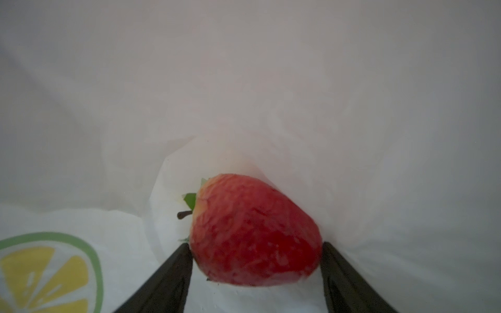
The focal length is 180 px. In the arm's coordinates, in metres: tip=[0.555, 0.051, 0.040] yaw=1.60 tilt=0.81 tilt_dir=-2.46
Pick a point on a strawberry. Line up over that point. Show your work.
Strawberry: at (252, 230)
Where the gripper would land: (253, 252)
Offset right in the picture ≈ 0.010 m
Offset up in the picture ≈ 0.015 m
Picture right, in the arm's axes = (cos(yaw), sin(yaw)) = (cos(1.60), sin(1.60)) = (-0.029, 1.000)
Picture up, in the arm's axes = (-sin(yaw), cos(yaw)) = (-1.000, -0.029)
Move = offset right · picture right + offset up · picture up = 0.010 · (-0.029, 1.000) + 0.015 · (-1.000, -0.029) = (-0.015, 0.010) m
Goal = tip + move = (0.555, 0.051) + (-0.015, 0.010) = (0.540, 0.061) m
Length of the move = √((-0.015)² + 0.010²) = 0.018 m
Already lined up (within 0.02 m)? 0.018 < 0.02, so yes
